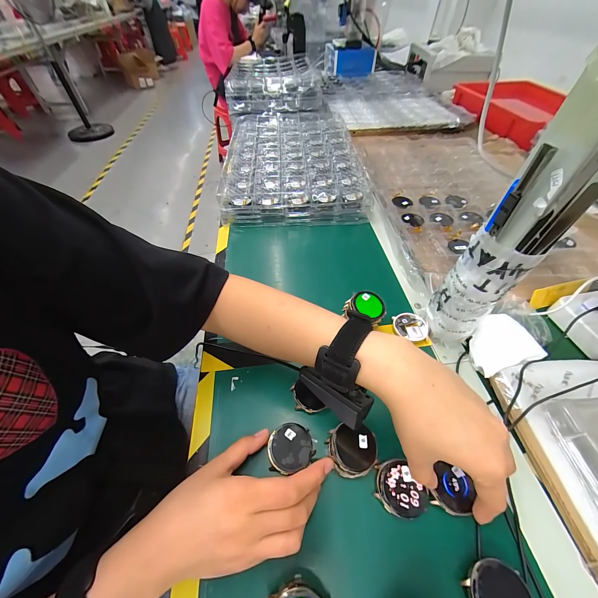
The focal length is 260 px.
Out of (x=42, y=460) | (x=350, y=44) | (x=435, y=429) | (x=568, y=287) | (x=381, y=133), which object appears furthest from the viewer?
(x=350, y=44)

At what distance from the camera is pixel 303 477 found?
21.2cm

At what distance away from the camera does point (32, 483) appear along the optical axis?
241 millimetres

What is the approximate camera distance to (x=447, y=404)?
177 millimetres

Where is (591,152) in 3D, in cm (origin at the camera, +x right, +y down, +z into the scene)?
(18.0, -9.0, 15.8)

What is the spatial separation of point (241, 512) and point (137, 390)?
29.5cm

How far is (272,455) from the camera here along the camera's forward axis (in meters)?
0.253

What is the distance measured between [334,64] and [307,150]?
737 millimetres

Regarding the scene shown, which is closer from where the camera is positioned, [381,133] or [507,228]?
[507,228]

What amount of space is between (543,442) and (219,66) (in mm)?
2326

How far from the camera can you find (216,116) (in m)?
2.089

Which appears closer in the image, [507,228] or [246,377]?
[507,228]

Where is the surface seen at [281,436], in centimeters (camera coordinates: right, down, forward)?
(-1.8, 14.1, 26.2)

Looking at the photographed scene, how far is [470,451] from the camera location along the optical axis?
175 millimetres

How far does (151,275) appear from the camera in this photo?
221 mm

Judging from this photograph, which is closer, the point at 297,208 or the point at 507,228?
the point at 507,228

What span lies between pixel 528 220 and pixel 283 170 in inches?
19.20

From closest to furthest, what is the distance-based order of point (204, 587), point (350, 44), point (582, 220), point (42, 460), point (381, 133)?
point (204, 587) < point (42, 460) < point (582, 220) < point (381, 133) < point (350, 44)

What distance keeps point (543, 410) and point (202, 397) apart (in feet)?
1.230

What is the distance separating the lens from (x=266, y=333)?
0.780 feet

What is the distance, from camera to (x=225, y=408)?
0.985ft

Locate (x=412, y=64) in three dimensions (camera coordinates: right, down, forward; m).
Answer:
(0.467, -0.967, 1.066)

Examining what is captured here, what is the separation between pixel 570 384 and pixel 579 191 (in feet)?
0.782
